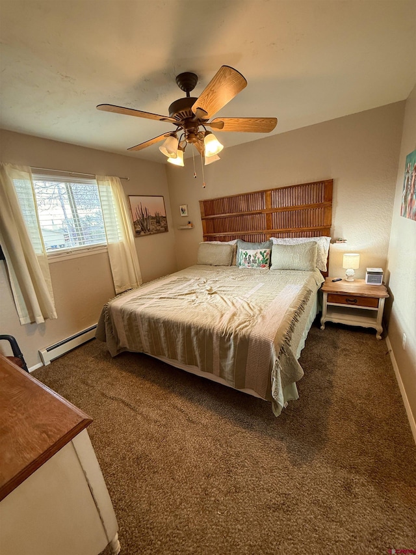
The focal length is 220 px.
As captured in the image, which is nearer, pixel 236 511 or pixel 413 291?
pixel 236 511

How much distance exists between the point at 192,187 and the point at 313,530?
13.1ft

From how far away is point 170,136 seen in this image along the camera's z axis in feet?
5.41

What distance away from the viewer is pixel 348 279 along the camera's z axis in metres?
2.65

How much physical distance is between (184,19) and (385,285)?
2905 millimetres

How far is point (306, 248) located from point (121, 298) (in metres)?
2.28

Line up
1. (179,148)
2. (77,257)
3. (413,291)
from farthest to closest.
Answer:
1. (77,257)
2. (179,148)
3. (413,291)

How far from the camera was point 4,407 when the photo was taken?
2.66ft

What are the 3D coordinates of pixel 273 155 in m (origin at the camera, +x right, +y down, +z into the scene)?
(0.92, -1.70, 2.99)

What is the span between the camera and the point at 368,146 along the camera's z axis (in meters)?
2.43

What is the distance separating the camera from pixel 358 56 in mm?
1479

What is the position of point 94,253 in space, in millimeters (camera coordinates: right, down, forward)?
(-1542, -327, 2928)

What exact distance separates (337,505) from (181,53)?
105 inches

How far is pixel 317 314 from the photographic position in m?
2.78

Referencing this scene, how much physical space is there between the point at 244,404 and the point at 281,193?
268 centimetres

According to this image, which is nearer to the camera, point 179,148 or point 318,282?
point 179,148

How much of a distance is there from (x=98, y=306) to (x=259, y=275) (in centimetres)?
224

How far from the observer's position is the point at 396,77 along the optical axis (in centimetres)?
176

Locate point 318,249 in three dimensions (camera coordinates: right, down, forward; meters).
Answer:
(1.43, -0.36, 2.78)

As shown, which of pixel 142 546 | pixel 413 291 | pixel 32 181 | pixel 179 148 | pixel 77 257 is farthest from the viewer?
pixel 77 257

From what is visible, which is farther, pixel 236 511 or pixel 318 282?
pixel 318 282

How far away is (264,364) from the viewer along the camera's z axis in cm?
144

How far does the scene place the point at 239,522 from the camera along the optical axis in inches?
41.6
